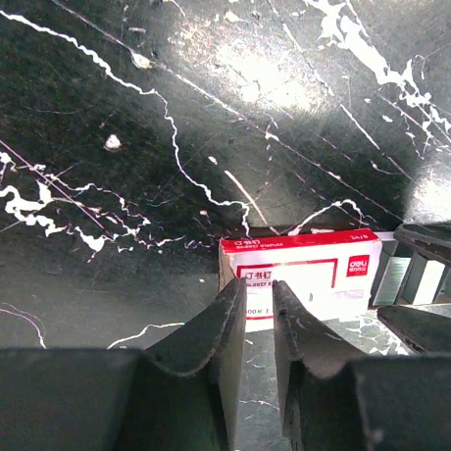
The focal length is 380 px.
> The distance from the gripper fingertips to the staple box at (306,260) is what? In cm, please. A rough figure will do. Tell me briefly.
Estimated at 2 cm.
